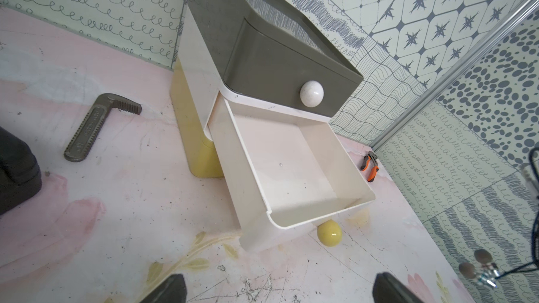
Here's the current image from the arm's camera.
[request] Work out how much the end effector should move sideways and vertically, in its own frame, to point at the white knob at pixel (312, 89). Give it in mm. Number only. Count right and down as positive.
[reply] 38, -63
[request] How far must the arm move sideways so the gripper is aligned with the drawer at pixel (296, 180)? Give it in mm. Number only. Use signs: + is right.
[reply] 25
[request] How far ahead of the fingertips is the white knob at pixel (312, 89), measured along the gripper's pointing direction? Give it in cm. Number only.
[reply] 19.0
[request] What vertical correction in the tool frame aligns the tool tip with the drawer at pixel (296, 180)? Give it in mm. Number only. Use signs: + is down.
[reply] 57
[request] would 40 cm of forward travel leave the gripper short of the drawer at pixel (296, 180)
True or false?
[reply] false
